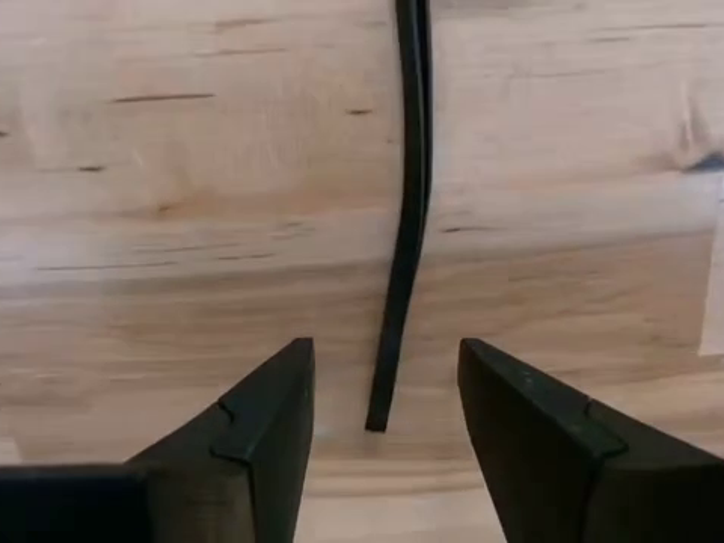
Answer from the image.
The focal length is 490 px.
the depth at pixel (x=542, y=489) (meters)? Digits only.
0.071
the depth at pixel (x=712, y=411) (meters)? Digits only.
0.128
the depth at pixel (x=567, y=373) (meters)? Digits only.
0.123
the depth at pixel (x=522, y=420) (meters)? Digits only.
0.075
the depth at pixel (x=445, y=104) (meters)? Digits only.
0.104
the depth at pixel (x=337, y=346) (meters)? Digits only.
0.117
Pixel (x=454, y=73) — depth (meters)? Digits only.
0.103
